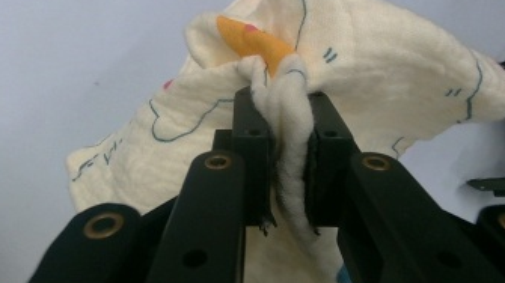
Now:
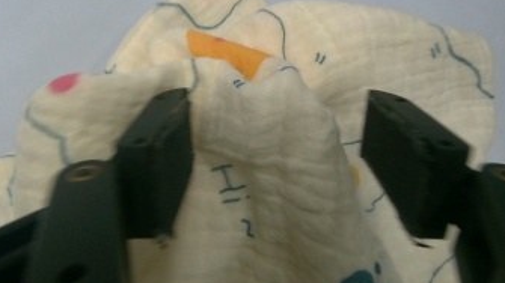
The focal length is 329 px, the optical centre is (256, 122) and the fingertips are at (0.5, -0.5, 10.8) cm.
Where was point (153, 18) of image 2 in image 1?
[223, 66]
